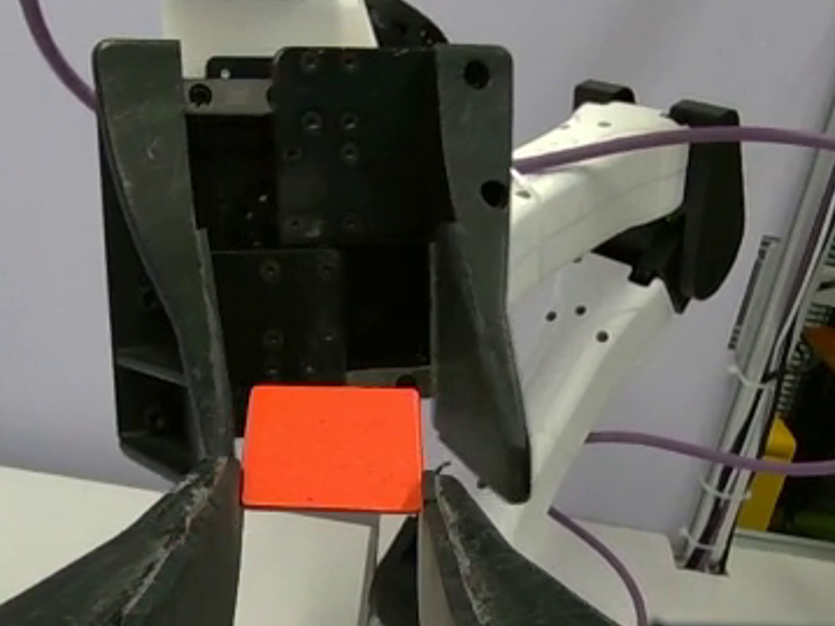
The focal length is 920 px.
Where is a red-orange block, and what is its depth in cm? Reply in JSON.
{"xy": [326, 445], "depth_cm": 15.2}
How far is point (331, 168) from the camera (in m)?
0.236
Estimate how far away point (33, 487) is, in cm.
80.7
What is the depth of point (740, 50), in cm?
69.1
